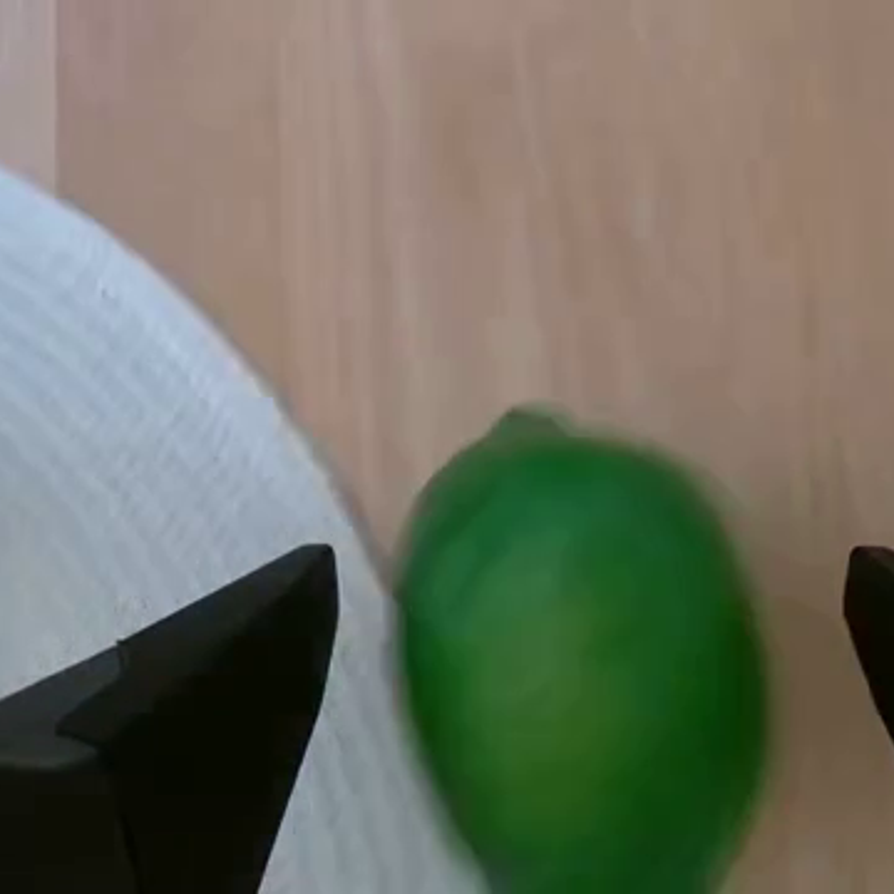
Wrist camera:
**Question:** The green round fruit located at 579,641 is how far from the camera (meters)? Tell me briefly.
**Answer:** Approximately 0.096 meters.

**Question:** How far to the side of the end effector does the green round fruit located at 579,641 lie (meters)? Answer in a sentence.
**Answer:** It's 0.003 meters left.

